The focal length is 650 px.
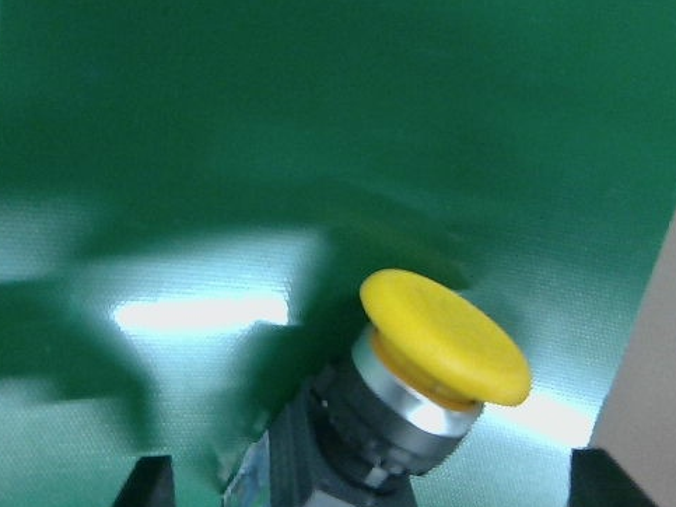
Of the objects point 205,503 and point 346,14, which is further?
point 205,503

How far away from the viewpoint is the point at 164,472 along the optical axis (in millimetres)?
139

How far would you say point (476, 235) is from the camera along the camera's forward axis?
0.146 meters

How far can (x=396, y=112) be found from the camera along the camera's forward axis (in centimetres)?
13.3

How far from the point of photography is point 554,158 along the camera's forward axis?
14.2cm

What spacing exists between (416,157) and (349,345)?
0.147 ft

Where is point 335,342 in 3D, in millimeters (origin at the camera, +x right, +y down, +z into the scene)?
(-1, 20, 148)

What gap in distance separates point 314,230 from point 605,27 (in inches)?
2.89

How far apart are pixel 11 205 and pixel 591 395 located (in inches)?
5.51

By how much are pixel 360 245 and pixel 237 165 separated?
3.2 centimetres

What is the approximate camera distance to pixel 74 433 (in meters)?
0.145

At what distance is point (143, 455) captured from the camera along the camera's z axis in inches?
5.90

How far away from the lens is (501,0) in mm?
129

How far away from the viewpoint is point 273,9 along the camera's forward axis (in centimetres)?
12.2

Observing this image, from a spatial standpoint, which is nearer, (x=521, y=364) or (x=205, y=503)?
(x=521, y=364)

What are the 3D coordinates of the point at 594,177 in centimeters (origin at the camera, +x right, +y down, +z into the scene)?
(5.7, -1.7, 14.5)

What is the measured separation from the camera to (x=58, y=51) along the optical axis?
117 millimetres

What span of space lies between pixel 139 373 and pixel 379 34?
3.46 inches

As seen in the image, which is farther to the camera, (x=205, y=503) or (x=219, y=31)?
(x=205, y=503)

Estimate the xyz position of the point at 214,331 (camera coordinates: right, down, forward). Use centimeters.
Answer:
(-2.7, 1.7, 14.2)

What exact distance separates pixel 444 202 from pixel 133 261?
0.067 m
